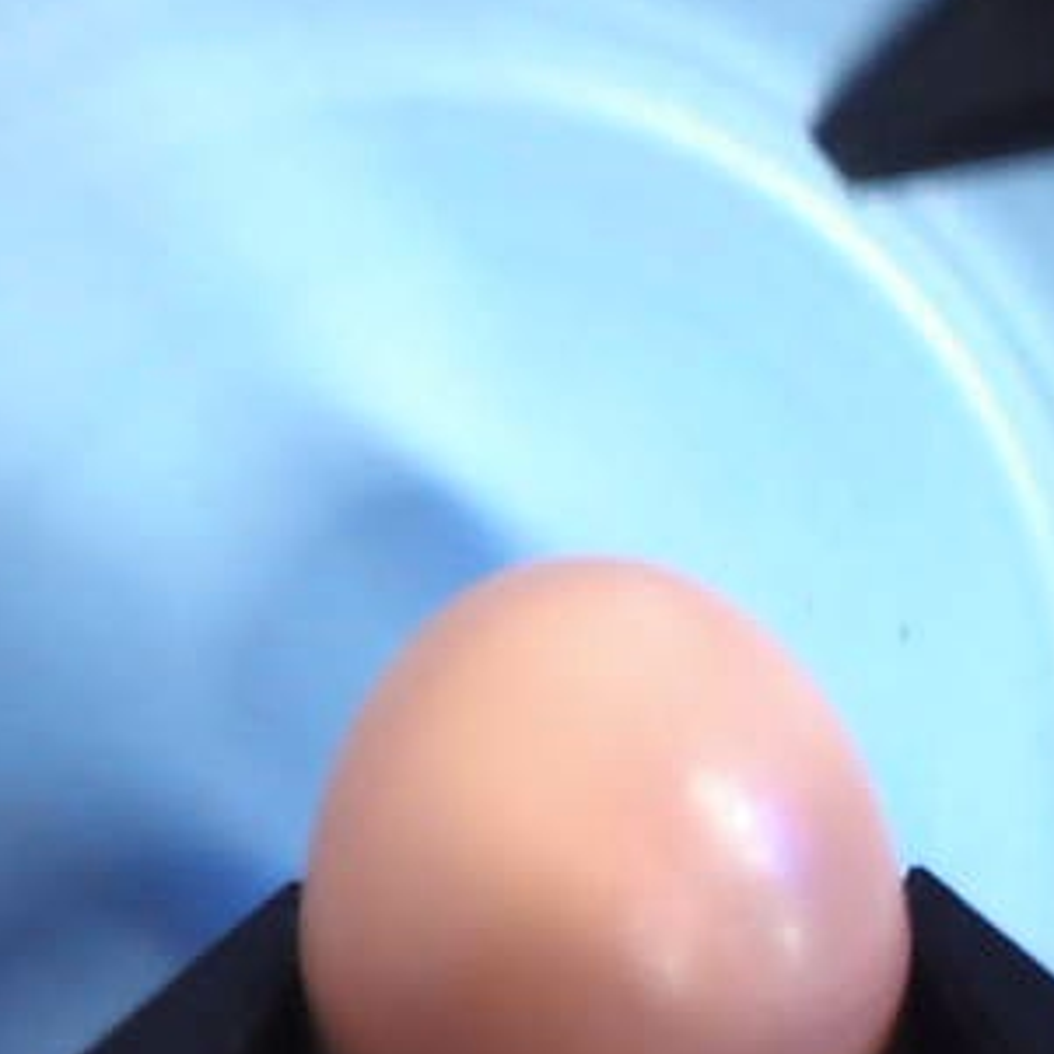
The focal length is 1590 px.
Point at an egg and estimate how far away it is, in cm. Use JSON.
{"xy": [607, 922], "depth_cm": 9.4}
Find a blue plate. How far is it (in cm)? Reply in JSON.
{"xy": [211, 194], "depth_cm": 17.2}
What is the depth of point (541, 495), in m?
0.185
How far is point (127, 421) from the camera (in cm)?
17.0
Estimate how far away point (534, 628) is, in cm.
11.0
